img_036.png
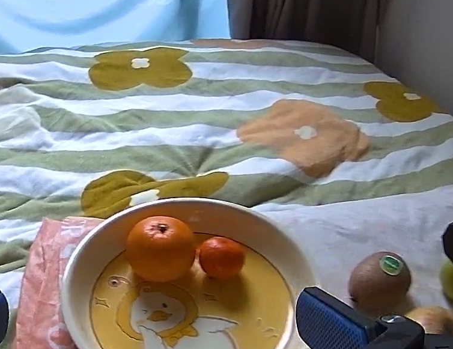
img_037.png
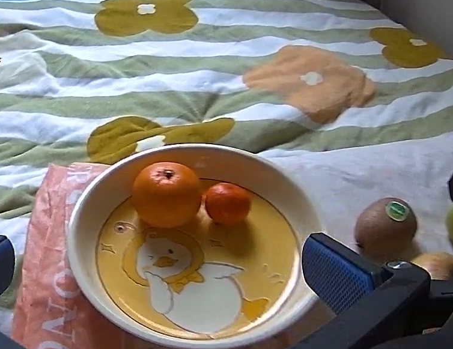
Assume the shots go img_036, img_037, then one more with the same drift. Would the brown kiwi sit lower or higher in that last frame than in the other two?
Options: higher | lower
higher
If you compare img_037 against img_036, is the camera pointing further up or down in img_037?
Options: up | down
down
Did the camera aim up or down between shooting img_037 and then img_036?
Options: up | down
up
